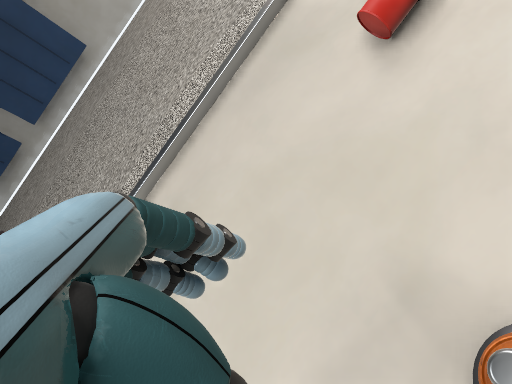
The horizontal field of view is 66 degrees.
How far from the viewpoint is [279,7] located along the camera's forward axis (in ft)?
2.870

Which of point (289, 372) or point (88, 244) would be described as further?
point (289, 372)

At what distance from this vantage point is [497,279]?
1.183 feet

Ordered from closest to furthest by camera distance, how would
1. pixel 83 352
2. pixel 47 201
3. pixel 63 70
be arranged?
pixel 83 352
pixel 47 201
pixel 63 70

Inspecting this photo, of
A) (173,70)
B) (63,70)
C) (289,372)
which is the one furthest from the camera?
(63,70)

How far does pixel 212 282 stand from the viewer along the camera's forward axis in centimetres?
63.6

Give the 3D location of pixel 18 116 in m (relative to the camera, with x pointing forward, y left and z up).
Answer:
(5.645, 3.410, 1.084)

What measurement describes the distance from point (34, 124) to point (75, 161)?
1814 mm

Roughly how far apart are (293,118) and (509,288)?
42.1cm

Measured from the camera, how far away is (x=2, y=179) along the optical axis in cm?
605.5

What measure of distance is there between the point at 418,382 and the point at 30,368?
39.3 centimetres

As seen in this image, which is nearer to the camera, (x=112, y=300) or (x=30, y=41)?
(x=112, y=300)

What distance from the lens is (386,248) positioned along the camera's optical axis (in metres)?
0.450

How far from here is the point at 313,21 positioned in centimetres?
76.7

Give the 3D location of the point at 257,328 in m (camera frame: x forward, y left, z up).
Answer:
(0.530, -0.002, -0.184)

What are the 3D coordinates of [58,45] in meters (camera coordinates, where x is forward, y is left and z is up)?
(5.480, 2.752, 2.042)

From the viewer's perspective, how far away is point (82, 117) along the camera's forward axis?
523.8 cm

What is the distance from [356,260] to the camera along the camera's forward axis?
18.53 inches

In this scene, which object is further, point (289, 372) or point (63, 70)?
point (63, 70)

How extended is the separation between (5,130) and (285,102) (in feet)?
20.805

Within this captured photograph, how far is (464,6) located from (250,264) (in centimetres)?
46.3

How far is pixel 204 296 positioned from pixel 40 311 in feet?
1.942

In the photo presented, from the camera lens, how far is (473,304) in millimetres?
365
